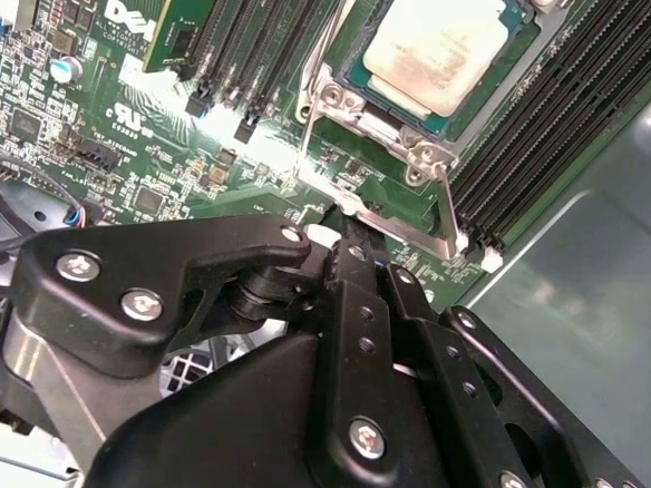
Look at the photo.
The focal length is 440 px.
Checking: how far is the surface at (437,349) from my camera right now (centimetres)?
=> 9.3 cm
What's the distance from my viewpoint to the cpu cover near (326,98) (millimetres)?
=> 175 mm
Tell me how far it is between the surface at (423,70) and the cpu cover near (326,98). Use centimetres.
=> 3.8 cm
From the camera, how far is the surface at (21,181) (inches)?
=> 8.0 in
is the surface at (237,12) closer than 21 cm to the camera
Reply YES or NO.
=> YES
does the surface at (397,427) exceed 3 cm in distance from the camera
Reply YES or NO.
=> YES
